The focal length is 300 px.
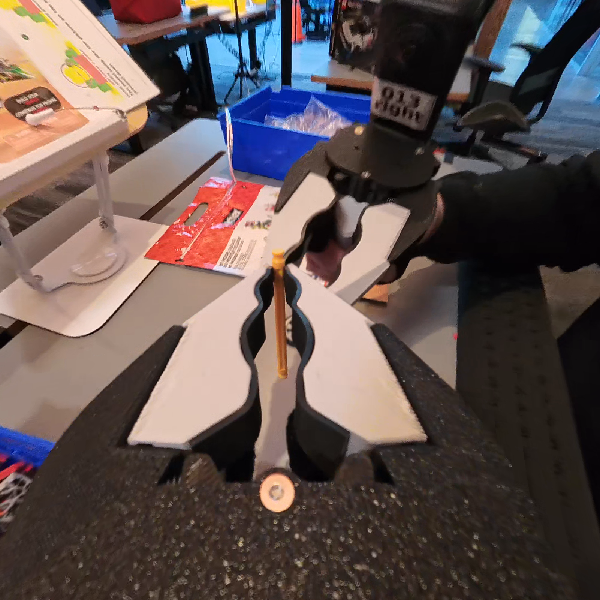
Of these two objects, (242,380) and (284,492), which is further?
(242,380)

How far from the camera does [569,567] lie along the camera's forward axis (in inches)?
8.83

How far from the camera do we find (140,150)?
2.316 m

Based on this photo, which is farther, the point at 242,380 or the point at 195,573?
the point at 242,380

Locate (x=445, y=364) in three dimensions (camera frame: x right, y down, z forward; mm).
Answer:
(162, 73, 350)

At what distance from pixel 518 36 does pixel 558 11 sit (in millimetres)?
918

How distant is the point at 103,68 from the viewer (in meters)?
0.363

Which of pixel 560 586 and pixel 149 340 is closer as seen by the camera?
pixel 560 586

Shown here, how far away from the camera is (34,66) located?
0.306 metres

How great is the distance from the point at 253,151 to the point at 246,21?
304.6 cm

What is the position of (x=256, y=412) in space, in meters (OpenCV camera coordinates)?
(-0.010, 0.027, 0.071)

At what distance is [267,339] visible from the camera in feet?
1.181

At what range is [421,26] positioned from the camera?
144 millimetres

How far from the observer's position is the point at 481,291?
39.9 centimetres

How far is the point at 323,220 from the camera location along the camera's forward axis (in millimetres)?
197

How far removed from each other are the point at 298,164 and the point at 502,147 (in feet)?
1.972

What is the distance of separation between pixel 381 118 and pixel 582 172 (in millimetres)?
274
